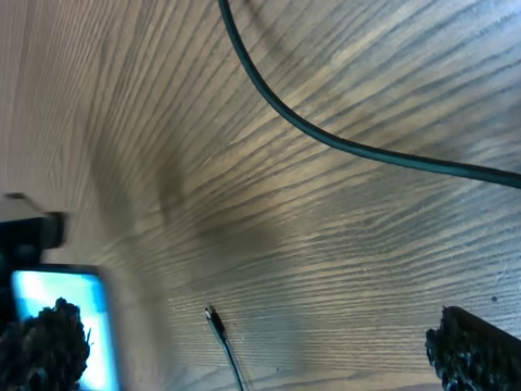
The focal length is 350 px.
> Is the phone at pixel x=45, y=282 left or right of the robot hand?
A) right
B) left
B) left
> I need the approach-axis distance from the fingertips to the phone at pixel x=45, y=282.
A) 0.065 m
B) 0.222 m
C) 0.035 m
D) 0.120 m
A) 0.065 m
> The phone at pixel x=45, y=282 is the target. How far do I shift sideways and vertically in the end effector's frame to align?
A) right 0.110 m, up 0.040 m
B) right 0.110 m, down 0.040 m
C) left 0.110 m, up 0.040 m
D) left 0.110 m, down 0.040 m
D) left 0.110 m, down 0.040 m
